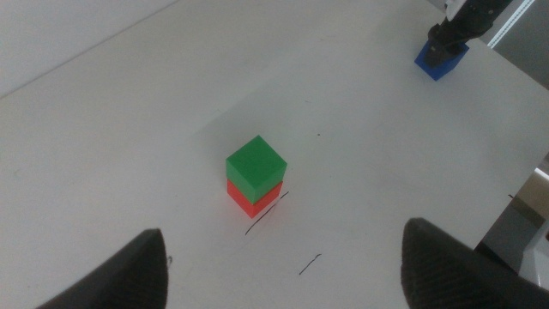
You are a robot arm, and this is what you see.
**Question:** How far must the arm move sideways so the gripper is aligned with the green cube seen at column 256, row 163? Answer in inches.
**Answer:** Around 0.9 in to the left.

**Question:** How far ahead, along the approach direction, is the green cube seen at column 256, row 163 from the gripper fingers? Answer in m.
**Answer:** 0.286 m more.

